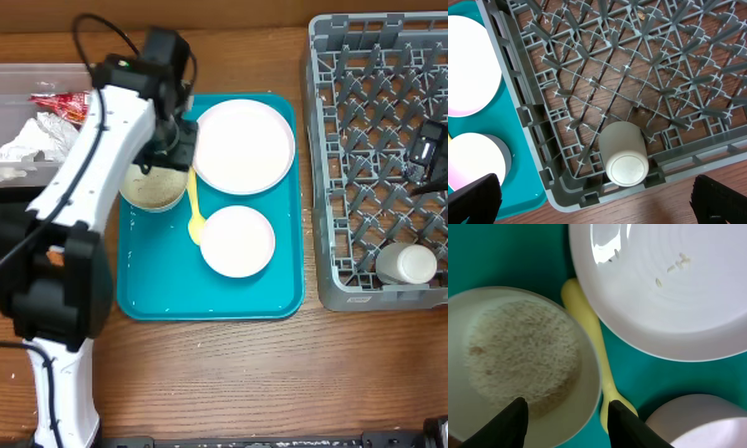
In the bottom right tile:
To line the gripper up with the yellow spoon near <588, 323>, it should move 1.6 cm right and 1.2 cm up.
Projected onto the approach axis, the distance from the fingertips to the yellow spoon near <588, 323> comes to 7.7 cm.
